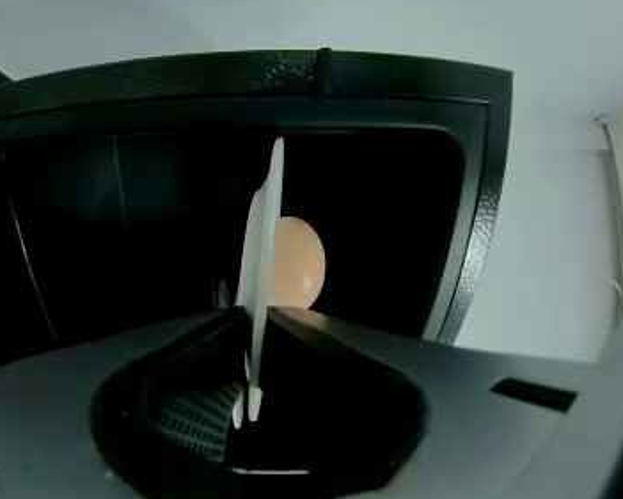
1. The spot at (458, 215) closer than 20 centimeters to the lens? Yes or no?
Yes.
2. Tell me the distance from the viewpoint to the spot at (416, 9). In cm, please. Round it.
Approximately 44 centimeters.
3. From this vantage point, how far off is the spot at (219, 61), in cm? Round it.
Approximately 9 centimeters.
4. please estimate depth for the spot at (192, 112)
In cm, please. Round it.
Approximately 10 centimeters.
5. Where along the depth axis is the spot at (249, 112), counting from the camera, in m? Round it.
Approximately 0.10 meters.
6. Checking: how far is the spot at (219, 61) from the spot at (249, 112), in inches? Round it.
Approximately 1 inch.
